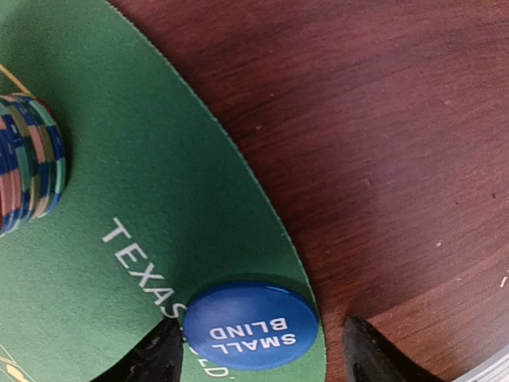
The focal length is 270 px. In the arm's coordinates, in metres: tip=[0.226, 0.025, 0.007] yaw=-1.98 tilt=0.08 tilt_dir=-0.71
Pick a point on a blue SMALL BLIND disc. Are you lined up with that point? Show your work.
Blue SMALL BLIND disc: pixel (250, 324)
Spot straight below the gripper: (262, 333)
Gap right in the image ≈ -0.005 m
Gap up in the image ≈ 0.011 m
Image right, in the arm's axes = (cos(yaw), sin(yaw)) = (cos(-1.98), sin(-1.98)) = (-0.398, -0.917)
Image up, in the arm's axes = (-sin(yaw), cos(yaw)) = (0.917, -0.398)
Move = gap right × image right + gap up × image up = -0.005 × (-0.398, -0.917) + 0.011 × (0.917, -0.398) = (0.012, 0.000) m
New position = tip + move = (0.226, 0.025) + (0.012, 0.000) = (0.238, 0.025) m
Distance to move = √(0.012² + 0.000²) = 0.012 m
Lined up (within 0.02 m)? 0.012 < 0.02, so yes
